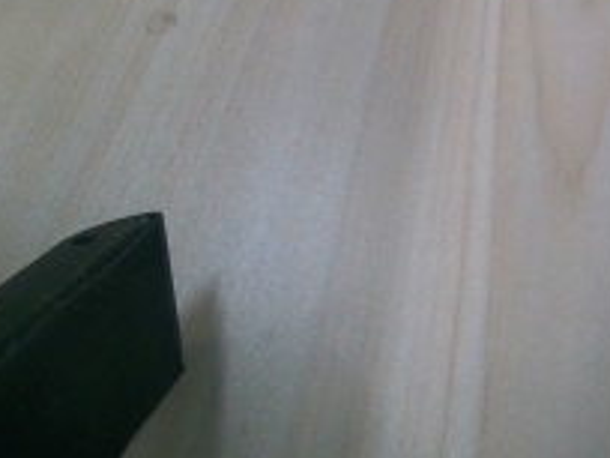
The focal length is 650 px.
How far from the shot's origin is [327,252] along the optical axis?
0.350 feet

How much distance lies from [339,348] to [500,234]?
31mm

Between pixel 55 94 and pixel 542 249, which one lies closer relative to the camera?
pixel 542 249

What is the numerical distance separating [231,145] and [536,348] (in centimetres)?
6.2

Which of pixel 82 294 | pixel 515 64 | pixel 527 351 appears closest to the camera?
pixel 82 294

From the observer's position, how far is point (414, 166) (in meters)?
0.110

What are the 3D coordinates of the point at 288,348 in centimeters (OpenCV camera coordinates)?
(-0.2, 1.8, 10.2)

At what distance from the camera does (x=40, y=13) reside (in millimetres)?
137

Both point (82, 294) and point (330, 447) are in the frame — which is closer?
point (82, 294)

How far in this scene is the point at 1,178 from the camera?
12.2 centimetres

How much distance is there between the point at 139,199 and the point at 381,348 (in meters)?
0.049

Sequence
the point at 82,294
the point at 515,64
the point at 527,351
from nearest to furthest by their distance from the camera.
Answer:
the point at 82,294 < the point at 527,351 < the point at 515,64

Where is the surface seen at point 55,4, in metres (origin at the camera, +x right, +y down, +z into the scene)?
(-0.049, -0.045, 0.137)

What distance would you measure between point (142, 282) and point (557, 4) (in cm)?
9.2

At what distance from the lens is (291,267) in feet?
0.351

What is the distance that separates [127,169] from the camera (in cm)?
11.9

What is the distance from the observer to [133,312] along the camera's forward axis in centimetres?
7.9

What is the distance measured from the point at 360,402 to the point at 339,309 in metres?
0.014

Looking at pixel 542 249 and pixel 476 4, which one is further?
pixel 476 4

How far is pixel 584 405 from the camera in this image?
90 mm

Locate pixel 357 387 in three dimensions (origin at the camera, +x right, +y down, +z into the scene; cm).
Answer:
(0.8, 2.3, 9.8)

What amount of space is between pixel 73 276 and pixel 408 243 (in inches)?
2.04

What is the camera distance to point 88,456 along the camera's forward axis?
0.073m
